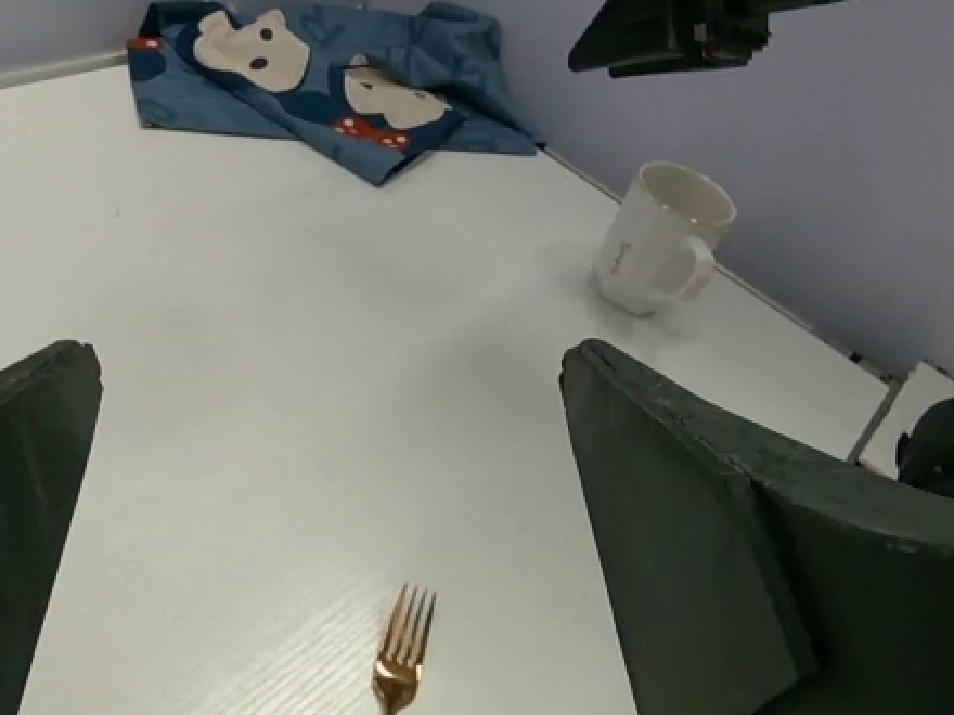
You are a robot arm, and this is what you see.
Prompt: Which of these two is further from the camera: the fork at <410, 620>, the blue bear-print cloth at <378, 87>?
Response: the blue bear-print cloth

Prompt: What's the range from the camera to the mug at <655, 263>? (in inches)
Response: about 26.5 inches

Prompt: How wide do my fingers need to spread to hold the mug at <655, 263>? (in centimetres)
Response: about 8.9 centimetres

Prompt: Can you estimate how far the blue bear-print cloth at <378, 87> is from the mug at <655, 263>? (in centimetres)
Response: about 36.2 centimetres

